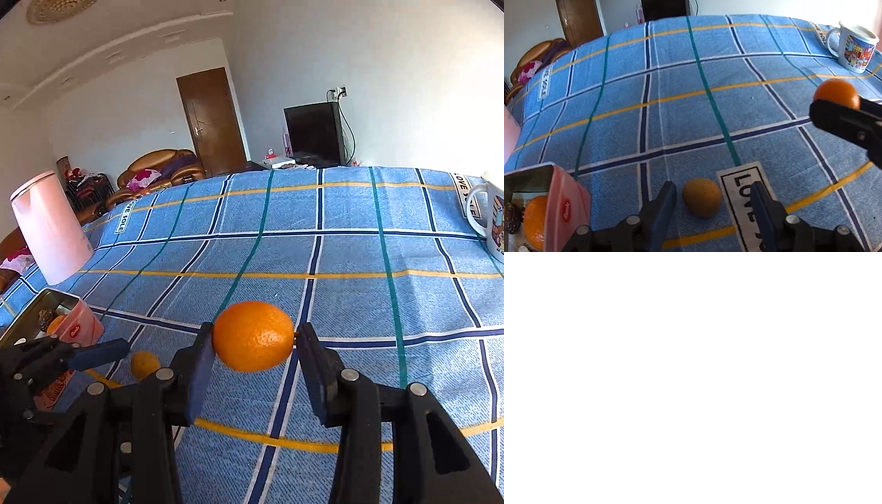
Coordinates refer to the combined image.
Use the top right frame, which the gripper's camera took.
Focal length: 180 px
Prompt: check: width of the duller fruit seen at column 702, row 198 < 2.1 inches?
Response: yes

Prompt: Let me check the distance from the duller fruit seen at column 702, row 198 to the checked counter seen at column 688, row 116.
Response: 4 inches

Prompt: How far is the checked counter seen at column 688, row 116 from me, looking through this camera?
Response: 7 inches

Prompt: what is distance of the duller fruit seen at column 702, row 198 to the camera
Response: 4 inches

